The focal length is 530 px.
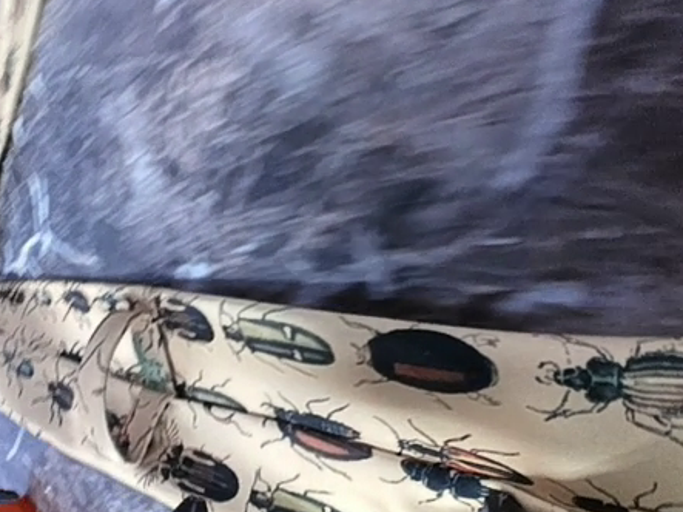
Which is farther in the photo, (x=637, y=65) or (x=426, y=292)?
(x=426, y=292)

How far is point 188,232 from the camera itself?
12.8 cm

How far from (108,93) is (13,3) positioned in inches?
2.77

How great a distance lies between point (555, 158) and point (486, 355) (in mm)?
35

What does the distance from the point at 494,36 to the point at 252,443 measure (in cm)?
10.7

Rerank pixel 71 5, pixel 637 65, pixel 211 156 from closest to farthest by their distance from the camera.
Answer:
pixel 637 65 → pixel 211 156 → pixel 71 5

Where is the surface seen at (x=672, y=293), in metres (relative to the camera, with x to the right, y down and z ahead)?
(0.048, 0.005, 0.066)

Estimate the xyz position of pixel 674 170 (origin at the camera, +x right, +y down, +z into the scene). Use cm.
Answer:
(4.6, -1.2, 6.2)

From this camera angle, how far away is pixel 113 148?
0.139 m

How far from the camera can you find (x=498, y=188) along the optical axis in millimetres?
79

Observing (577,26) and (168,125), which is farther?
(168,125)

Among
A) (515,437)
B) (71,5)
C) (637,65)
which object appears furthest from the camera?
(71,5)

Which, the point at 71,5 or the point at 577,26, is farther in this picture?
the point at 71,5

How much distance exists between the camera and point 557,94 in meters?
0.069

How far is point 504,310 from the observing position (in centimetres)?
8.4

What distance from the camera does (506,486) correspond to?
0.287ft

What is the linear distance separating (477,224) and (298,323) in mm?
45

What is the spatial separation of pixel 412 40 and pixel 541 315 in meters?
0.049

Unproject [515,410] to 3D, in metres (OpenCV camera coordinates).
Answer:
(0.030, 0.026, 0.084)

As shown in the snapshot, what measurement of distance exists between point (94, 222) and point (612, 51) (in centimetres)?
15.2

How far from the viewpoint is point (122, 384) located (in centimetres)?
15.3

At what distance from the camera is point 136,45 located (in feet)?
0.398

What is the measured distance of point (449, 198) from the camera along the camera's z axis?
0.277 ft
